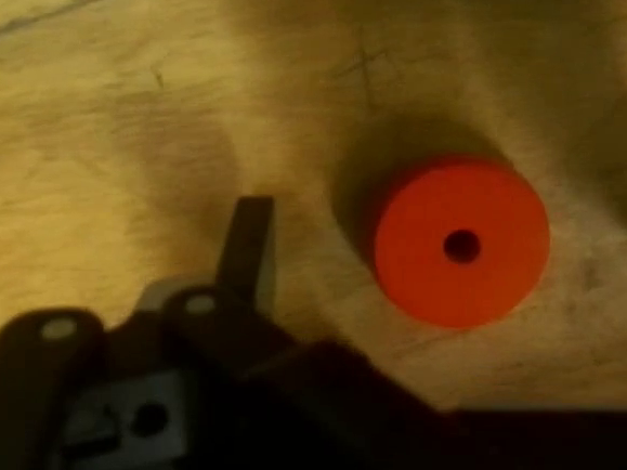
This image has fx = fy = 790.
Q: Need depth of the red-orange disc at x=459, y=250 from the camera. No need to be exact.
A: 16 centimeters.
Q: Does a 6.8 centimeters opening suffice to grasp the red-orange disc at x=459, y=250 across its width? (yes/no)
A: Yes.
